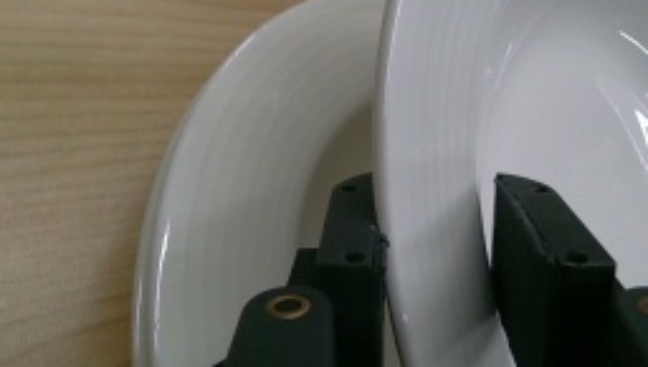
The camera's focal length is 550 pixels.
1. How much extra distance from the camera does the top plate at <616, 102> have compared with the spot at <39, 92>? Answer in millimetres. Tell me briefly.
Close to 24 mm.
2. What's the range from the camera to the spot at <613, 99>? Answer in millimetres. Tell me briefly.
173 mm or so.
